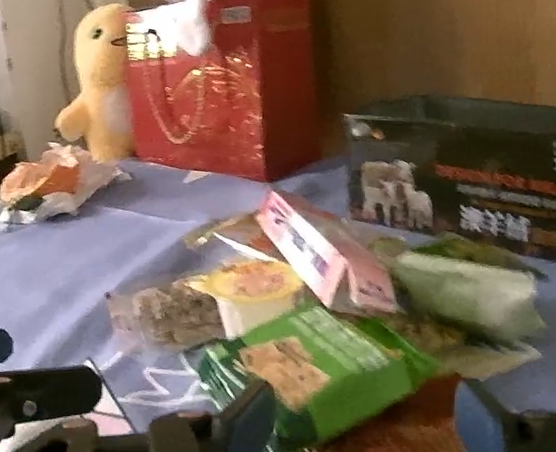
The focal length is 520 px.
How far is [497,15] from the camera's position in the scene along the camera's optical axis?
1.490ft

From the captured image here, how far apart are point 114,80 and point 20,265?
28.9 cm

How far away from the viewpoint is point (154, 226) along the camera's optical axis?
435mm

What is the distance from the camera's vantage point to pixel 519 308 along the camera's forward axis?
0.203 m

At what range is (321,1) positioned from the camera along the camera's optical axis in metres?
0.555

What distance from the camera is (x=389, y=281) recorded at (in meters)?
0.214

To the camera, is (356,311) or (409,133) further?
(409,133)

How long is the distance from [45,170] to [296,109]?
0.922 feet

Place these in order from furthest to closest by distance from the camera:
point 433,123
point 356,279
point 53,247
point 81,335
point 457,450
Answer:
point 53,247 > point 433,123 > point 81,335 > point 356,279 > point 457,450

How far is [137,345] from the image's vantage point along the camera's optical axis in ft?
0.904

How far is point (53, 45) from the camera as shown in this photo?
775 millimetres

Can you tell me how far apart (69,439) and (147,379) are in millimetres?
174

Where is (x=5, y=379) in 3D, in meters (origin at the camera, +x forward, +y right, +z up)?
(0.151, -0.091, -0.047)

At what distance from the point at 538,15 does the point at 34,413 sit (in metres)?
0.502

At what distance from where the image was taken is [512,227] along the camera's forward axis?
0.319m

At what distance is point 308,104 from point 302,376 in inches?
16.56

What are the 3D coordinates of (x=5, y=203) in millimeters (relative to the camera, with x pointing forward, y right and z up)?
(528, -304, 29)

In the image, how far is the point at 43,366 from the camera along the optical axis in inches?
10.72

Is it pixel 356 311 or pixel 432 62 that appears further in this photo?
pixel 432 62

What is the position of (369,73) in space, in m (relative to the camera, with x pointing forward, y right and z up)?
(0.555, 0.096, 0.169)

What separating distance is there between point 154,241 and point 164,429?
326 mm

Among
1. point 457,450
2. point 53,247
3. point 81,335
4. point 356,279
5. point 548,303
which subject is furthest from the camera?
point 53,247

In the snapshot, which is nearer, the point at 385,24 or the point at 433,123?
the point at 433,123
